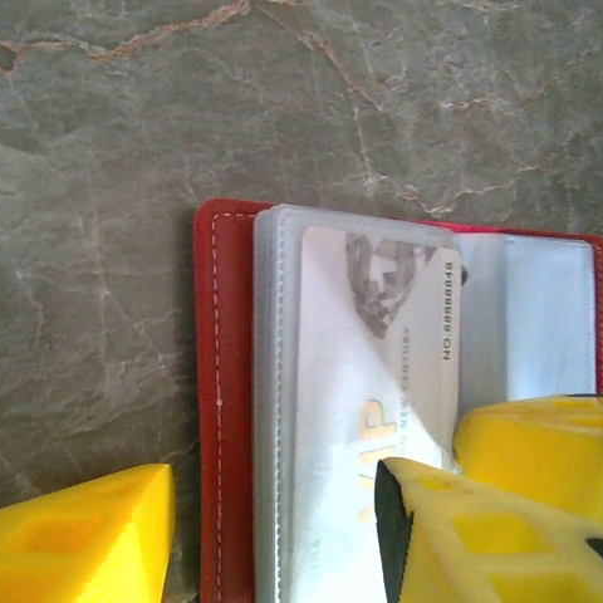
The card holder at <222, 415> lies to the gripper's left.
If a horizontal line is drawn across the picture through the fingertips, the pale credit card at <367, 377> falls above it.
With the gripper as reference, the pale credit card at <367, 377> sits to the right.
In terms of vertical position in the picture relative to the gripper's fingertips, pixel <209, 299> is further up.
